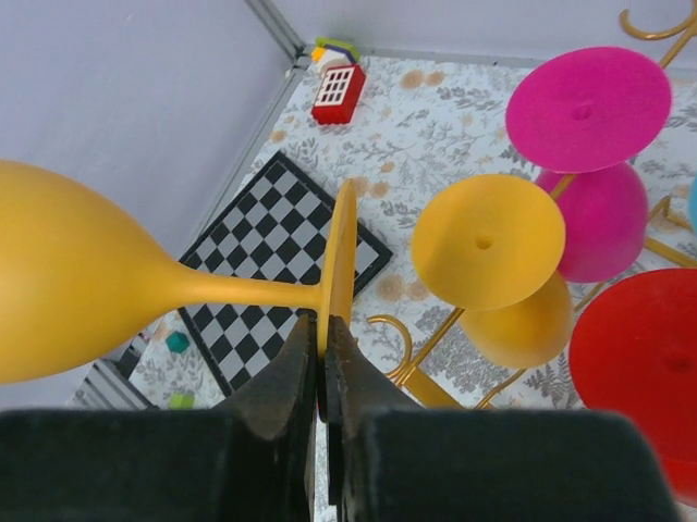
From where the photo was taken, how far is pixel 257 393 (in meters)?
0.08

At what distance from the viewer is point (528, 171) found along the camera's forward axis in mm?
617

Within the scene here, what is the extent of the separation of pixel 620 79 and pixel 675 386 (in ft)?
0.50

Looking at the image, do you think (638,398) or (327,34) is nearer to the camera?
(638,398)

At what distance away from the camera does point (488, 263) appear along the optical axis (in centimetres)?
24.1

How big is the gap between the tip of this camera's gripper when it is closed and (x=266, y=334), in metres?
0.55

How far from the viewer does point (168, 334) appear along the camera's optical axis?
2.639 ft

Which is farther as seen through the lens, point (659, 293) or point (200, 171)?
point (200, 171)

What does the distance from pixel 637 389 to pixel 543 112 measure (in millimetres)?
146

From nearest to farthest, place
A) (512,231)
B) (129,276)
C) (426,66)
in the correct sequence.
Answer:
(129,276), (512,231), (426,66)

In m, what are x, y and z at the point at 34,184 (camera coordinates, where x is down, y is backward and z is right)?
(-0.023, -0.138, -0.096)

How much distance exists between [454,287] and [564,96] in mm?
118

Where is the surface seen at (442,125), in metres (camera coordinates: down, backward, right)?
(-0.201, -0.706, 0.138)

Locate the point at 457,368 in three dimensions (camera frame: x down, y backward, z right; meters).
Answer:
(0.127, -0.562, 0.128)

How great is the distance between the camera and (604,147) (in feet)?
0.77

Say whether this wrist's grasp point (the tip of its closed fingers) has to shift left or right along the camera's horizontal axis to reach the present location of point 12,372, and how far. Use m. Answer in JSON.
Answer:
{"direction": "left", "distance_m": 0.092}

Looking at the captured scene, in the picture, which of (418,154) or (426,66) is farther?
(426,66)

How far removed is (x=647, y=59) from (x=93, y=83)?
2.414 feet

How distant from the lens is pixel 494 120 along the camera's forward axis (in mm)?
669

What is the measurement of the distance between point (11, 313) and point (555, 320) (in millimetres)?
308

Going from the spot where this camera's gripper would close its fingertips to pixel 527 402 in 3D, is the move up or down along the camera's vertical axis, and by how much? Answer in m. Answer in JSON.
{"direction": "down", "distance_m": 0.133}

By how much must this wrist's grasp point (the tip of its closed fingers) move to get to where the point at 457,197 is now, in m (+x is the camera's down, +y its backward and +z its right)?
(-0.054, -0.109, 0.067)

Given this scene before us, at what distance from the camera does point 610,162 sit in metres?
0.23

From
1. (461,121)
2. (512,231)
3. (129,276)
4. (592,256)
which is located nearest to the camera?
(129,276)

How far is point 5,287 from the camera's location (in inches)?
4.91

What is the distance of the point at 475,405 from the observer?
1.763 ft

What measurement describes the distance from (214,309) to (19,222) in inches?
25.01
